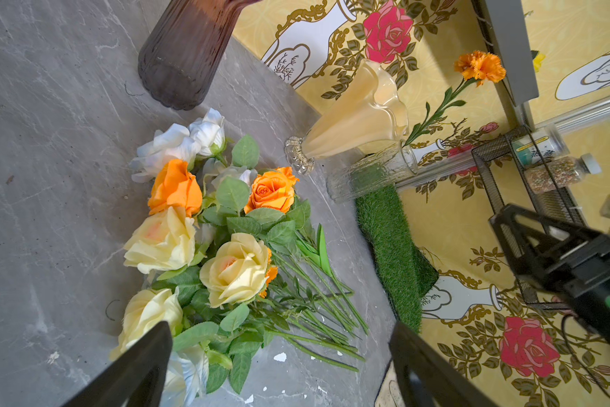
**In the camera view, is neither 'the gripper is right of the orange fabric rose located at (177, 190)' nor 'the orange fabric rose located at (177, 190) is left of the gripper' false?**
yes

**To come at the orange fabric rose located at (177, 190) from its side facing the gripper, should you approach it from its left or right, in the camera's view?**
right

**If a printed copy of the photo were rotated by 180 degrees once, where would the soft cream bloom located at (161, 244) be, right or left?**
right

**To separate the soft cream bloom from the gripper, is it good advice to move the soft cream bloom toward the camera image's left?**
yes

